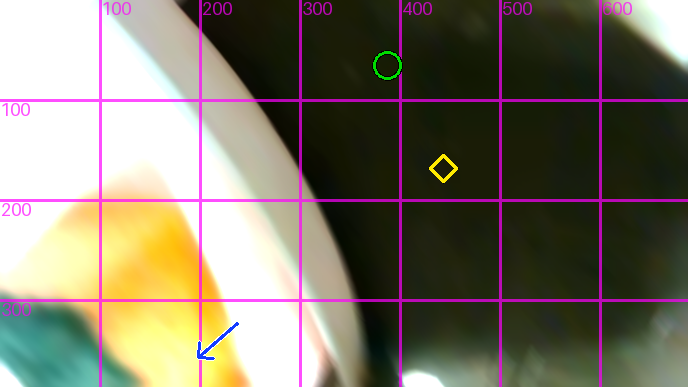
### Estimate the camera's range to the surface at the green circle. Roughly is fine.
6 centimeters

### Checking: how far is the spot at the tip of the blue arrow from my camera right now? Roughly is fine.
10 centimeters

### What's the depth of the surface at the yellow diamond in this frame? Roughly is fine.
7 centimeters

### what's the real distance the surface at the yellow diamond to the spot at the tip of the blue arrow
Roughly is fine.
7 centimeters

